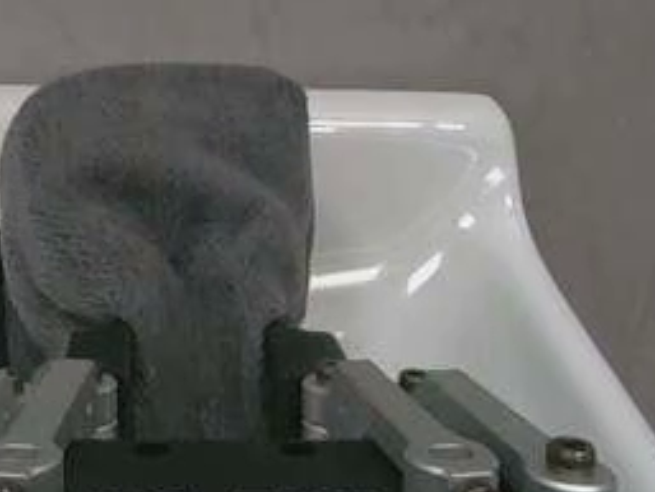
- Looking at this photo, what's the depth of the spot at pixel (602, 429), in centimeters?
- Roughly 24.5 cm from the viewpoint.
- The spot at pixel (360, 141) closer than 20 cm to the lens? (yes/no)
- no
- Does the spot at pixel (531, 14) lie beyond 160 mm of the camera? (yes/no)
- yes
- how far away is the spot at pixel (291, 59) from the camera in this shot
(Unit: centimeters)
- Approximately 32.1 cm.
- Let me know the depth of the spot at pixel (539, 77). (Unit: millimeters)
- Maybe 343 mm.
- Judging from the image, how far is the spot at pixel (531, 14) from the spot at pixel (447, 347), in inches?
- Best guess: 4.7 in.
